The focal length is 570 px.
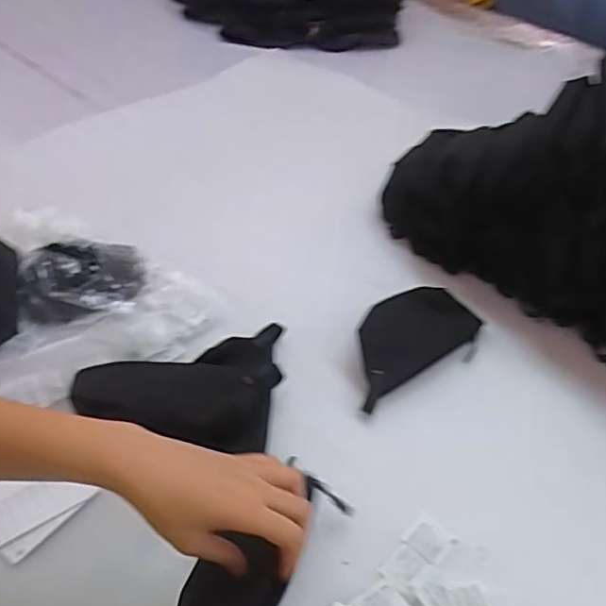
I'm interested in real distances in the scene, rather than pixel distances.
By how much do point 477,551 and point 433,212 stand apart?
474 millimetres

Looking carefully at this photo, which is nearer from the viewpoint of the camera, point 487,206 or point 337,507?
point 337,507

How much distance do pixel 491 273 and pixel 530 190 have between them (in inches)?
5.41

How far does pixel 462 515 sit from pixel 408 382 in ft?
0.540

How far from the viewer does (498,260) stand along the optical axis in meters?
0.789

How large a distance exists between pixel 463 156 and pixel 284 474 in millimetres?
560

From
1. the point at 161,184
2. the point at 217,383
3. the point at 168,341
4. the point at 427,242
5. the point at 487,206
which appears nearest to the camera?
the point at 217,383

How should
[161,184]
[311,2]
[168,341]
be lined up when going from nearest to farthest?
[168,341] < [161,184] < [311,2]

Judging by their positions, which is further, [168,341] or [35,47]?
[35,47]

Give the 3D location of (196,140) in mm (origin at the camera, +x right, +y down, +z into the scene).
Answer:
(-202, -310, 1104)

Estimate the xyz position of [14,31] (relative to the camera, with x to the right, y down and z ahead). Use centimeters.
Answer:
(-64.0, -60.2, 129.6)

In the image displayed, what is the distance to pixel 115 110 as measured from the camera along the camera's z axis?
111.8 centimetres

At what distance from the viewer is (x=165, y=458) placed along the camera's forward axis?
1.333 feet

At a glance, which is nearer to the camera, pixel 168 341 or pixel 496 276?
pixel 168 341

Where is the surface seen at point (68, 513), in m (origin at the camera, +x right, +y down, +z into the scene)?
(-0.216, 0.194, 0.530)

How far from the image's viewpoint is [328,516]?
539 millimetres

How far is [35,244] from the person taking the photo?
0.731m

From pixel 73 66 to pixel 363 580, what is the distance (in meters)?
1.153

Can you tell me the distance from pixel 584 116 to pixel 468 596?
0.535m

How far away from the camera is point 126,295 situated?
695 millimetres

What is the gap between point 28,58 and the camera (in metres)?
1.237

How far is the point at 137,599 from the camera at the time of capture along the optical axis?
47.4cm

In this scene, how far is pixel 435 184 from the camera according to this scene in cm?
82.9
